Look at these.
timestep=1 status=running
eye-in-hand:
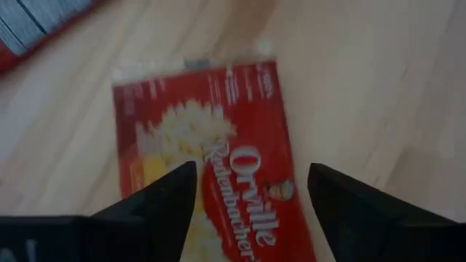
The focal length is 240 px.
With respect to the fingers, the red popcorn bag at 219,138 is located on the left.
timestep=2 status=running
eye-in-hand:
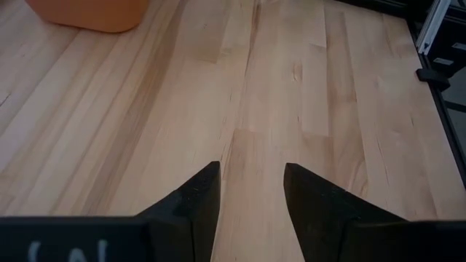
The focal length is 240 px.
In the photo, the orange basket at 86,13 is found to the left of the gripper.
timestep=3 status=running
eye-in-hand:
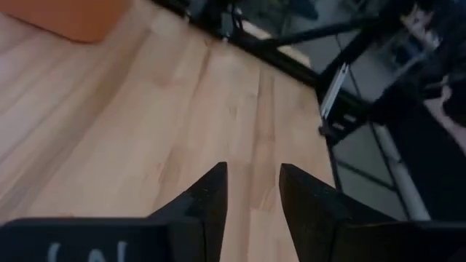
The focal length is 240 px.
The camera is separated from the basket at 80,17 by 34.8 cm.
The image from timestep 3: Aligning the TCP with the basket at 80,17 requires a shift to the left.
